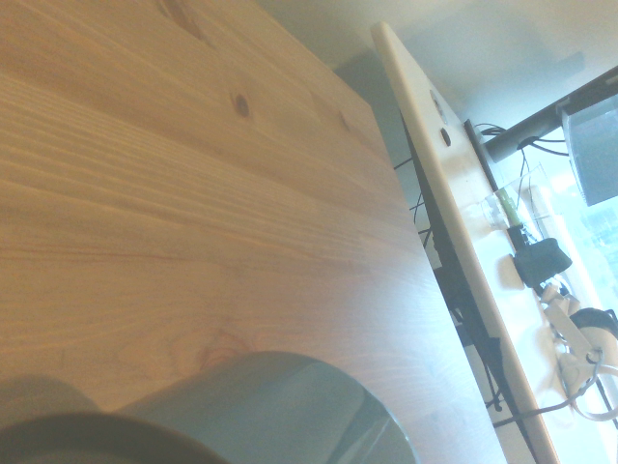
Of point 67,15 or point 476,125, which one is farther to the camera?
point 476,125

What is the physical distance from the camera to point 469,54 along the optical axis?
1.125 metres

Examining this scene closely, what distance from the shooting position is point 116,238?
0.207 metres

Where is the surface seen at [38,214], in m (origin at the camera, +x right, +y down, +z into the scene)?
(-0.083, -0.008, 0.182)

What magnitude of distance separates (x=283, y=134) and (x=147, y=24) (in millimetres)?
122

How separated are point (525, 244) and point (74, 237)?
41.91 inches

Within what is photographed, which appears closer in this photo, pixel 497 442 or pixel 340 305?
pixel 340 305

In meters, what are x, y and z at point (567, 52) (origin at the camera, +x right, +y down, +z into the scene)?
(0.549, -0.393, 1.241)

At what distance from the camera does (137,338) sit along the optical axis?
0.645ft

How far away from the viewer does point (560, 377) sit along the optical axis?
3.081 ft

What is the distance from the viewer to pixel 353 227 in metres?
0.435

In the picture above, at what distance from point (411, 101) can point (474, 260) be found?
0.760 feet

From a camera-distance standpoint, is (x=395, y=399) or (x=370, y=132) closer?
(x=395, y=399)

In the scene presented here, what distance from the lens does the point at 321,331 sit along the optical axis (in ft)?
1.041

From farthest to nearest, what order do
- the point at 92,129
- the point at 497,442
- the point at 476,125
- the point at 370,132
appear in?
1. the point at 476,125
2. the point at 370,132
3. the point at 497,442
4. the point at 92,129

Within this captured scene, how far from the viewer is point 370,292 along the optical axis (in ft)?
1.342

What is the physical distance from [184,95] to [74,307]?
0.482ft

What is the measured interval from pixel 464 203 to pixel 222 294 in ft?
2.067

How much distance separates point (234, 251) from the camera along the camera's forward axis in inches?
10.73

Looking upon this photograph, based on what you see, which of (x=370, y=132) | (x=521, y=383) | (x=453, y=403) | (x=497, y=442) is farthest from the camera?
(x=521, y=383)

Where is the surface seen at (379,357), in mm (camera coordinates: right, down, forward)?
(47, 76, 374)

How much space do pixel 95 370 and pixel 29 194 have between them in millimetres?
58

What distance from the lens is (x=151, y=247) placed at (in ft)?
0.727
